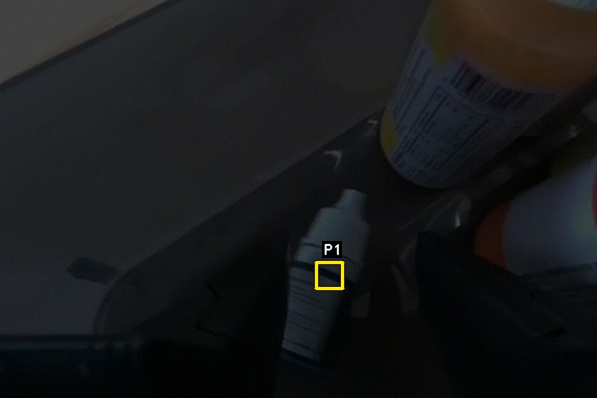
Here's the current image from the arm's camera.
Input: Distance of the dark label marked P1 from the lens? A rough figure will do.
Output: 5 inches
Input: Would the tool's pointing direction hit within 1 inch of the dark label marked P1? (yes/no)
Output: yes
